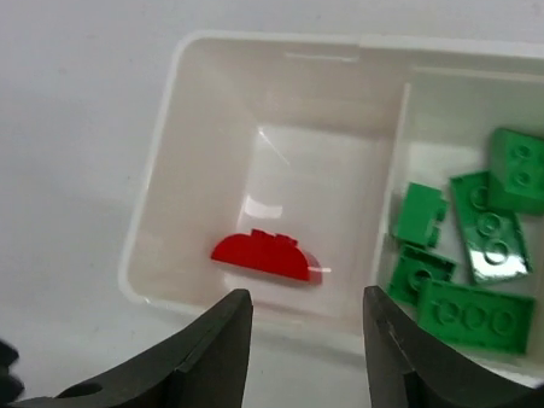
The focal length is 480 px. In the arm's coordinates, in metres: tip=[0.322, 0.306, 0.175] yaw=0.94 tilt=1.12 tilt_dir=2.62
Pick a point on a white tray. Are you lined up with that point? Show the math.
White tray: pixel (298, 137)
Spot straight below the gripper: (371, 322)
Gap right in the picture ≈ -0.043 m
Gap up in the picture ≈ 0.123 m
Picture right, in the arm's axes = (cos(yaw), sin(yaw)) = (cos(0.94), sin(0.94)) = (0.590, 0.808)
Picture up, in the arm's axes = (-sin(yaw), cos(yaw)) = (-0.808, 0.590)
Move = gap right × picture right + gap up × picture up = -0.043 × (0.590, 0.808) + 0.123 × (-0.808, 0.590) = (-0.125, 0.038) m
Target = tip + move = (0.322, 0.306) + (-0.125, 0.038) = (0.197, 0.344) m
Distance to move = √((-0.125)² + 0.038²) = 0.131 m
Lined up (within 0.02 m)? 0.131 ≥ 0.02, so no
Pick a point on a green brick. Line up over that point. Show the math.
Green brick: pixel (493, 239)
Spot straight below the gripper: (371, 322)
Gap right in the picture ≈ 0.073 m
Gap up in the picture ≈ 0.043 m
Picture right, in the arm's axes = (cos(yaw), sin(yaw)) = (cos(0.94), sin(0.94)) = (0.590, 0.808)
Picture up, in the arm's axes = (-sin(yaw), cos(yaw)) = (-0.808, 0.590)
Move = gap right × picture right + gap up × picture up = 0.073 × (0.590, 0.808) + 0.043 × (-0.808, 0.590) = (0.008, 0.084) m
Target = tip + move = (0.322, 0.306) + (0.008, 0.084) = (0.330, 0.390) m
Distance to move = √(0.008² + 0.084²) = 0.084 m
Lined up already (within 0.02 m)? 0.084 ≥ 0.02, so no
